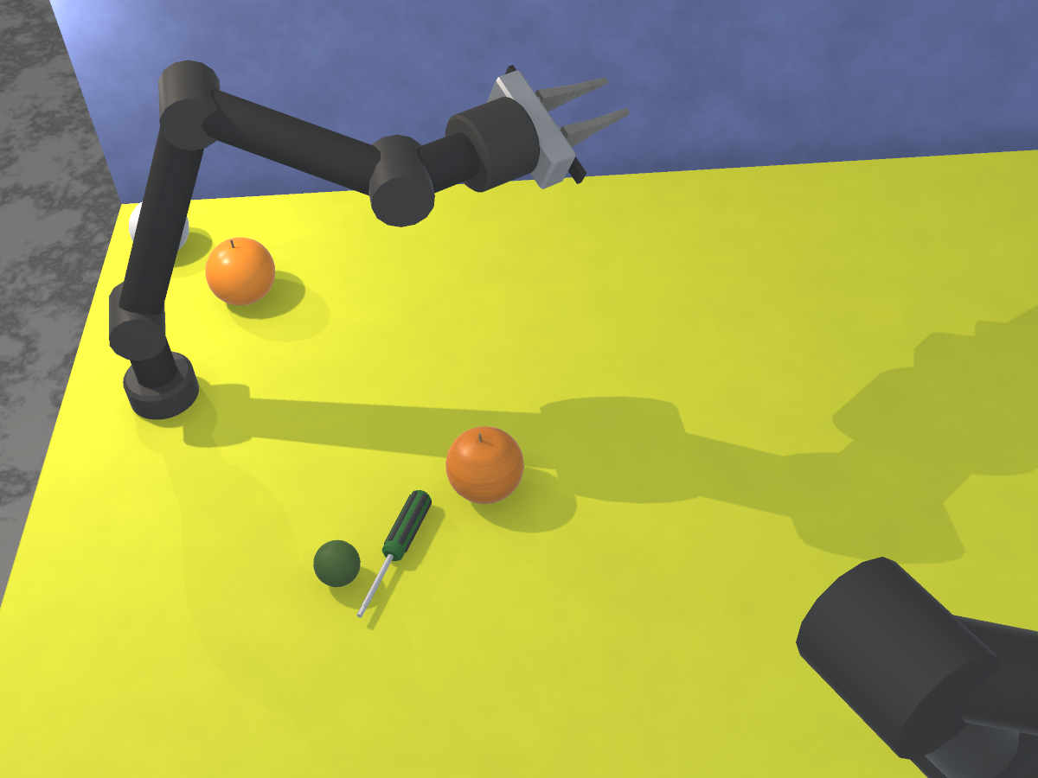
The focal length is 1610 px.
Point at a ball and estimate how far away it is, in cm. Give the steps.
Location: (336, 563)
Edges: (313, 563), (360, 563)
Size in pixels = 360 − 313 = 47 px
Actual size ≈ 4.2 cm
Depth = focal length × actual size ÷ size in pixels = 1610 × 4.2 ÷ 47 = 143.9 cm
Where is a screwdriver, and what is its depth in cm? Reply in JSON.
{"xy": [400, 537], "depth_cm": 148.2}
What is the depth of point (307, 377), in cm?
166.8
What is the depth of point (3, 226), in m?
3.19
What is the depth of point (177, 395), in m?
1.63
